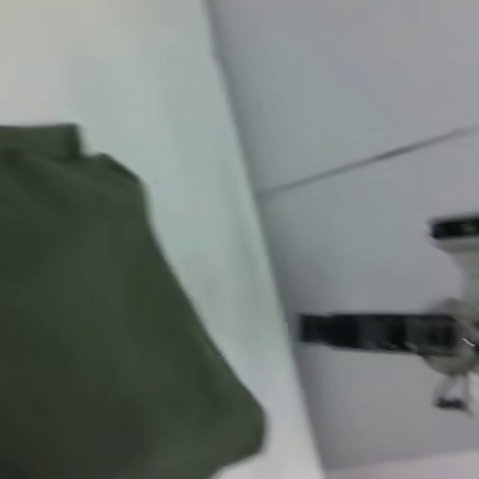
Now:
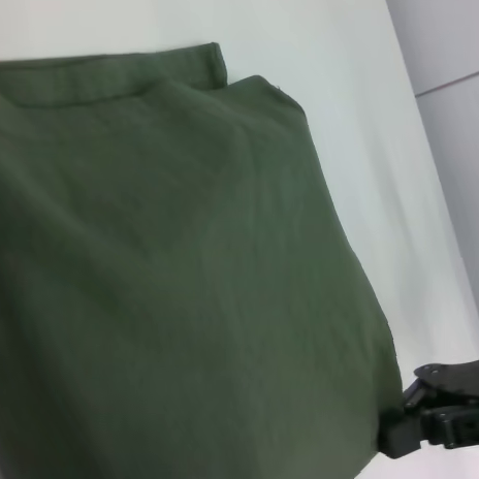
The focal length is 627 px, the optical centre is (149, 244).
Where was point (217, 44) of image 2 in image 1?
[77, 125]
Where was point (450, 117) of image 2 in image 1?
[278, 207]
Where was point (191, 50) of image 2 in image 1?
[54, 128]
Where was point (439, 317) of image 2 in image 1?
[266, 376]
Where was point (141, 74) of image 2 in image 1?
[9, 143]
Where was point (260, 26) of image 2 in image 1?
[115, 116]
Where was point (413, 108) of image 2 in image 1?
[247, 198]
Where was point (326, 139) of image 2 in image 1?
[170, 215]
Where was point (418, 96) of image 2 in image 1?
[252, 188]
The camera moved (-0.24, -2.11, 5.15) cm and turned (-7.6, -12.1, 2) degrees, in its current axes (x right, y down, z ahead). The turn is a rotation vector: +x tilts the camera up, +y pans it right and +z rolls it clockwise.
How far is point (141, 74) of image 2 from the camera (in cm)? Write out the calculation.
In image 1: (9, 143)
Lens distortion: small
With the camera's turn undone = (9, 143) rotated by (7.6, 12.1, -2) degrees = (137, 61)
Parallax in y = 61 − 74 = -13 px
Pixels from centre = 61 − 244 = -183 px
Depth = (focal length × move down − pixels from centre × move ahead) ÷ parallax = (627 × (-2.11) − (-183) × 5.15) ÷ (-13) = (-1322.97 − (-942.45)) ÷ (-13) = -380.52 ÷ (-13) = 29.3 cm
